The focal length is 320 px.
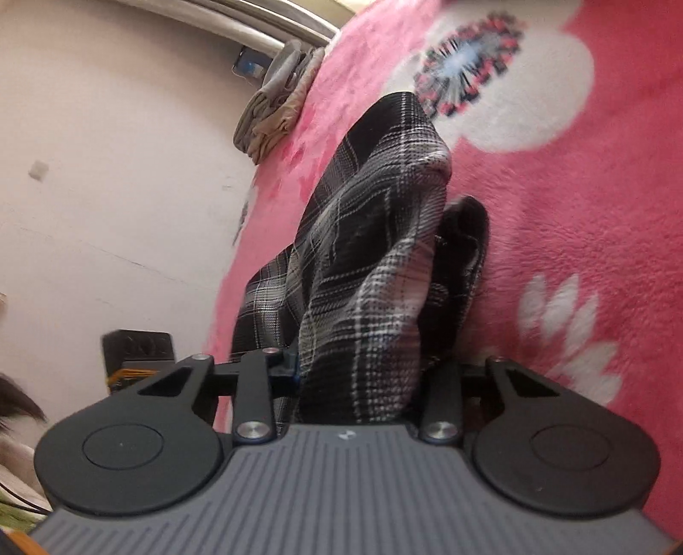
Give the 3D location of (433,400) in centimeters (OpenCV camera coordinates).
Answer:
(2.0, 3.2, 7.0)

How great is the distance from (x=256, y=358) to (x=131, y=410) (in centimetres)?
4.2

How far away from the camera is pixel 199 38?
1.337 meters

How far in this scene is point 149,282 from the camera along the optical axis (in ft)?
3.855

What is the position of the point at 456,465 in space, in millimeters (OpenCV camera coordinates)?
(20, 36, 47)

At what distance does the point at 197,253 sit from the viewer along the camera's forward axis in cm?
131.8

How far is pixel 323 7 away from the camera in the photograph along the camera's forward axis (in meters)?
1.410

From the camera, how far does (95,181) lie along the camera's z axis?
1.040 meters

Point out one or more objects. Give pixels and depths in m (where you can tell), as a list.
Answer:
- blanket [576, 205]
- plaid garment [367, 256]
- wall [107, 171]: 1.077 m

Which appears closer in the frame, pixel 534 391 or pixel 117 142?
pixel 534 391

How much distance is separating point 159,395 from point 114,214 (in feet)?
4.703

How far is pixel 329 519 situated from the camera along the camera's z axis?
37 millimetres

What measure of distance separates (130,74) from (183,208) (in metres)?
0.828

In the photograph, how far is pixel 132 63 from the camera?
112.0cm

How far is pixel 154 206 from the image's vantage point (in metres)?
1.215

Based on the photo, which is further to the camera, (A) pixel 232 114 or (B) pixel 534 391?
(A) pixel 232 114

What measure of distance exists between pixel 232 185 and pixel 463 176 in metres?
1.435

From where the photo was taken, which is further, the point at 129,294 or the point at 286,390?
the point at 129,294
